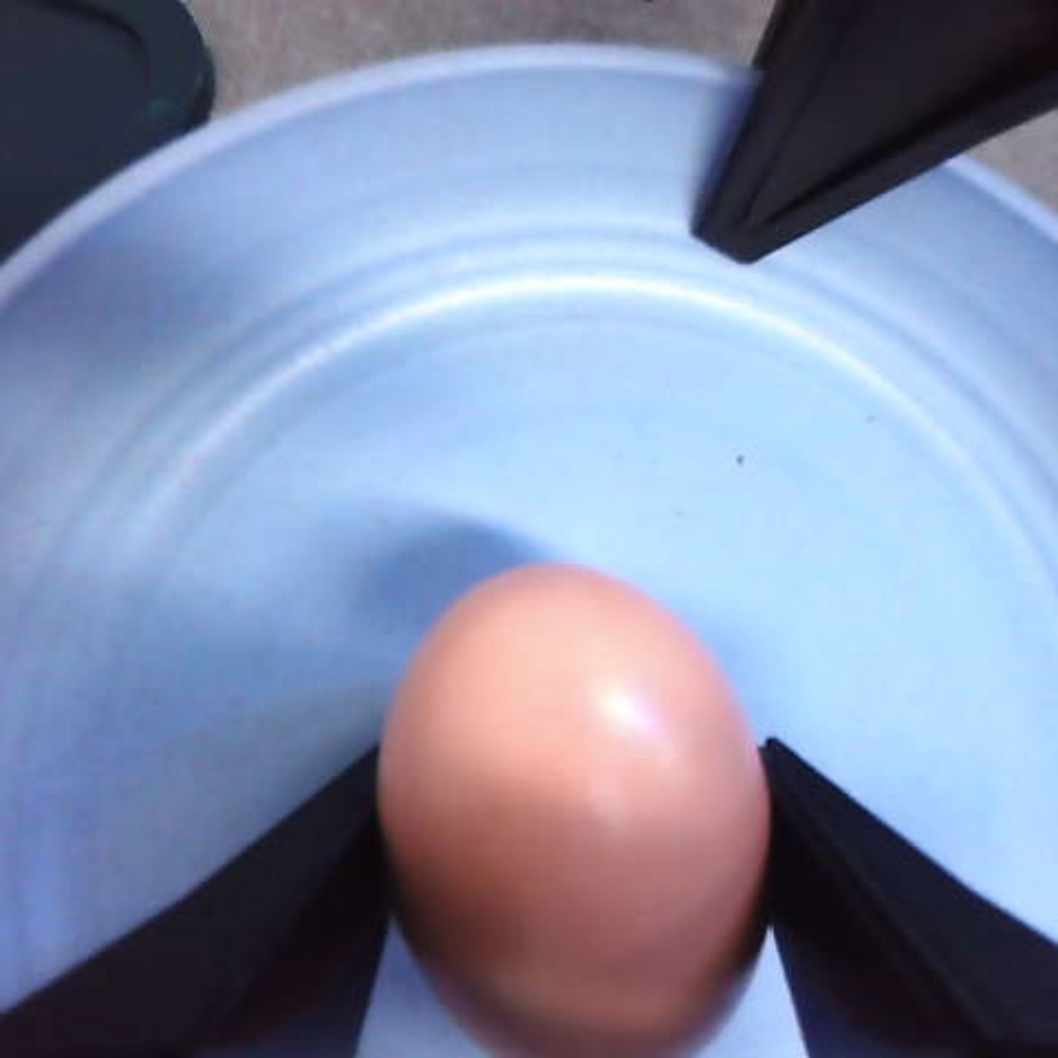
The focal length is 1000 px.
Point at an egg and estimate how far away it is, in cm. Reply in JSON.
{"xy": [576, 803], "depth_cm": 9.3}
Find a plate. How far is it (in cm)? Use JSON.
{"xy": [395, 340], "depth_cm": 17.0}
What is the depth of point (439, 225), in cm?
16.6
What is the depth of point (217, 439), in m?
0.162
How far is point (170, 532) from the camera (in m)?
0.159
